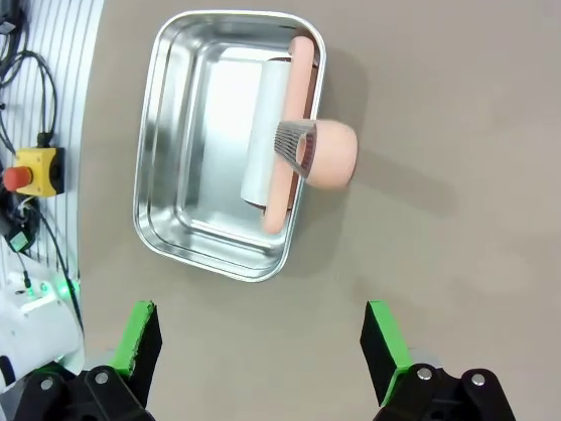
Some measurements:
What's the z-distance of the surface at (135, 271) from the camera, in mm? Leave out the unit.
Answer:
350
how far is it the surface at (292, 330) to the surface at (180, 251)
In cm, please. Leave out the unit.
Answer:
12.3
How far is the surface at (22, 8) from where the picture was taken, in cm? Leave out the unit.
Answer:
51.1
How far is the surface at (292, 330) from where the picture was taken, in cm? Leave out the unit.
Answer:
31.5
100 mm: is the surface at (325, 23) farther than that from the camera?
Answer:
Yes
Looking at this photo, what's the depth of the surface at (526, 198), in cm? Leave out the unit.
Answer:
24.3
